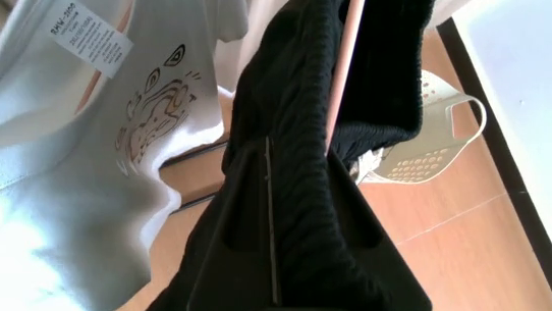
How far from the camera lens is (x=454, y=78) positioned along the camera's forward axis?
1506 millimetres

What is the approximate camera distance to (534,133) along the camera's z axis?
4.215 ft

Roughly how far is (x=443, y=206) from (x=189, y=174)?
103.4 cm

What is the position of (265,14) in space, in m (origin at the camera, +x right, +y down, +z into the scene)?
(-0.025, -0.320, 0.762)

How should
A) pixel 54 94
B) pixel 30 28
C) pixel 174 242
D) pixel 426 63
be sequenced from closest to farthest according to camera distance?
pixel 30 28, pixel 54 94, pixel 174 242, pixel 426 63

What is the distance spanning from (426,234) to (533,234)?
18.24 inches

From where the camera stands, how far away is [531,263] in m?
1.400

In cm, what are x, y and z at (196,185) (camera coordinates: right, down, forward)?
(-29.4, 10.7, 120.5)

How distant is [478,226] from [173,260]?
122.7cm

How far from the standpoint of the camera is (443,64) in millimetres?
1511

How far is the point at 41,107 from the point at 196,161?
3.382ft

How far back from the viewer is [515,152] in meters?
1.384

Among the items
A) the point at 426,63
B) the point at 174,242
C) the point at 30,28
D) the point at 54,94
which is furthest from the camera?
the point at 426,63

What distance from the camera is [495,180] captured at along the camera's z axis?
145.7 centimetres

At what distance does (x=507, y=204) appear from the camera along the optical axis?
1440mm

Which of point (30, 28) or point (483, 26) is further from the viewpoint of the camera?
point (483, 26)

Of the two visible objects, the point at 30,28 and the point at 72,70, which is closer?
the point at 30,28

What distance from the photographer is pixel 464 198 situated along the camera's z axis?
4.644 feet

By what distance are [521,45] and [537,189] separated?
562 mm

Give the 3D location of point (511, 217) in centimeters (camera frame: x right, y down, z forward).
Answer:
(99.8, 26.4, 142.9)

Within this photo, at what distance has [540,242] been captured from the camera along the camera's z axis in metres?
1.383

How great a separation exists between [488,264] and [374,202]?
543mm

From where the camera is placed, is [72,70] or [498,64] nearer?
[72,70]
